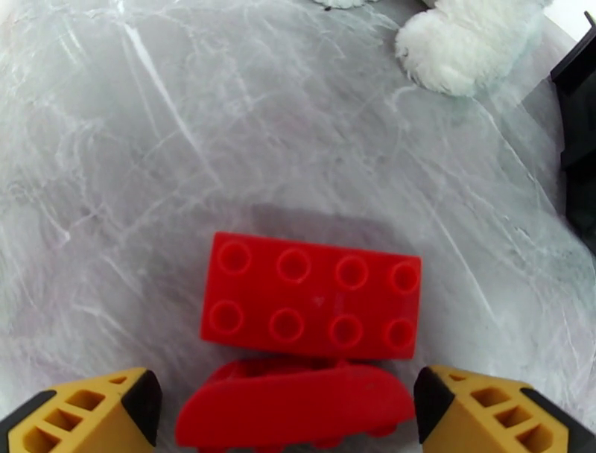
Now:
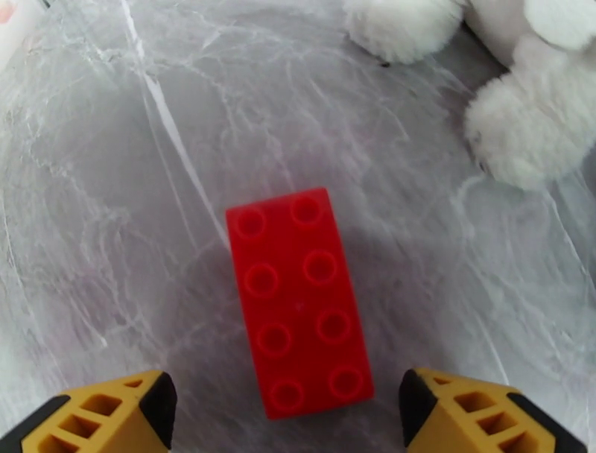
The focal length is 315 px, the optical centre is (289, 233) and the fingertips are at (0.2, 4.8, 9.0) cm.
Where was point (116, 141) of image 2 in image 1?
[96, 72]
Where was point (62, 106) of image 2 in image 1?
[48, 55]
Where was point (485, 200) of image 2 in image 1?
[418, 104]
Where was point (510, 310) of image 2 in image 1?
[455, 195]
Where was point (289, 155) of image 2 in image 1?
[243, 68]
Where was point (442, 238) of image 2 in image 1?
[379, 128]
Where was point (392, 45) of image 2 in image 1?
out of view
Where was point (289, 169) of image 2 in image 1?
[242, 77]
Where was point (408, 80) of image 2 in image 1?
[347, 20]
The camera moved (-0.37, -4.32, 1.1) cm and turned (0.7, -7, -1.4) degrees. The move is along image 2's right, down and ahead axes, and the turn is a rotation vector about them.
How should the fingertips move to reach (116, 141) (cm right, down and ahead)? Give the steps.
In image 1: (96, 72)
Lens distortion: too large to triangulate
Depth by eye ≈ 12.5 cm
Right of the camera ≈ -8.1 cm
Down from the camera ≈ -4.3 cm
From the fingertips = (right, down, depth) - fingertips = (-8.1, -4.3, 12.5) - (0.2, 4.8, 9.0) = (-8.3, -9.1, 3.5) cm
Between the fingers? no
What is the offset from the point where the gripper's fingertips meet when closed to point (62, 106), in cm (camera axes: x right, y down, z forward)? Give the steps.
In image 1: (48, 55)
Lens distortion: too large to triangulate
Depth by eye ≈ 13.6 cm
Right of the camera ≈ -13.6 cm
Down from the camera ≈ -7.6 cm
From the fingertips = (right, down, depth) - fingertips = (-13.6, -7.6, 13.6) - (0.2, 4.8, 9.0) = (-13.8, -12.4, 4.6) cm
Between the fingers? no
